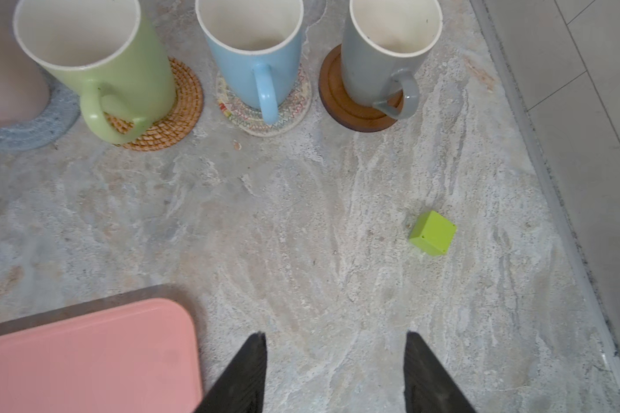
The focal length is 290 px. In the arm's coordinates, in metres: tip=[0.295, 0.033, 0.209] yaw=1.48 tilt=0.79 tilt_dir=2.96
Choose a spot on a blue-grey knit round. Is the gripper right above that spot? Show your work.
Blue-grey knit round: at (24, 131)
Where the gripper would land: (311, 305)
Error right in the image ≈ -0.287 m
Error up in the image ≈ 0.148 m
Image right, in the arm's axes = (cos(yaw), sin(yaw)) = (cos(1.48), sin(1.48)) = (0.091, 0.996)
Image up, in the arm's axes = (-sin(yaw), cos(yaw)) = (-0.996, 0.091)
Move = error right × image right + error up × image up = -0.287 × (0.091, 0.996) + 0.148 × (-0.996, 0.091) = (-0.174, -0.272) m
New position = tip + move = (0.295, 0.033) + (-0.174, -0.272) = (0.121, -0.239) m
Length of the move = √((-0.174)² + (-0.272)²) = 0.323 m
Lined up (within 0.02 m)? 0.323 ≥ 0.02, so no
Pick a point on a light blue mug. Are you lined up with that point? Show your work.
Light blue mug: at (260, 68)
Where the gripper would land: (311, 305)
Error right in the image ≈ -0.049 m
Error up in the image ≈ 0.165 m
Image right, in the arm's axes = (cos(yaw), sin(yaw)) = (cos(1.48), sin(1.48)) = (0.091, 0.996)
Image up, in the arm's axes = (-sin(yaw), cos(yaw)) = (-0.996, 0.091)
Move = error right × image right + error up × image up = -0.049 × (0.091, 0.996) + 0.165 × (-0.996, 0.091) = (-0.169, -0.034) m
New position = tip + move = (0.295, 0.033) + (-0.169, -0.034) = (0.126, -0.001) m
Length of the move = √((-0.169)² + (-0.034)²) = 0.172 m
Lined up (within 0.02 m)? 0.172 ≥ 0.02, so no
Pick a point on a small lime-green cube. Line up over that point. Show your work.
Small lime-green cube: at (433, 239)
Where the gripper would land: (311, 305)
Error right in the image ≈ 0.114 m
Error up in the image ≈ 0.058 m
Image right, in the arm's axes = (cos(yaw), sin(yaw)) = (cos(1.48), sin(1.48)) = (0.091, 0.996)
Image up, in the arm's axes = (-sin(yaw), cos(yaw)) = (-0.996, 0.091)
Move = error right × image right + error up × image up = 0.114 × (0.091, 0.996) + 0.058 × (-0.996, 0.091) = (-0.047, 0.119) m
New position = tip + move = (0.295, 0.033) + (-0.047, 0.119) = (0.248, 0.152) m
Length of the move = √((-0.047)² + 0.119²) = 0.128 m
Already lined up (within 0.02 m)? 0.128 ≥ 0.02, so no
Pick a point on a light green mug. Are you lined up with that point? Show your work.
Light green mug: at (118, 64)
Where the gripper would land: (311, 305)
Error right in the image ≈ -0.150 m
Error up in the image ≈ 0.158 m
Image right, in the arm's axes = (cos(yaw), sin(yaw)) = (cos(1.48), sin(1.48)) = (0.091, 0.996)
Image up, in the arm's axes = (-sin(yaw), cos(yaw)) = (-0.996, 0.091)
Move = error right × image right + error up × image up = -0.150 × (0.091, 0.996) + 0.158 × (-0.996, 0.091) = (-0.171, -0.135) m
New position = tip + move = (0.295, 0.033) + (-0.171, -0.135) = (0.124, -0.102) m
Length of the move = √((-0.171)² + (-0.135)²) = 0.218 m
Lined up (within 0.02 m)? 0.218 ≥ 0.02, so no
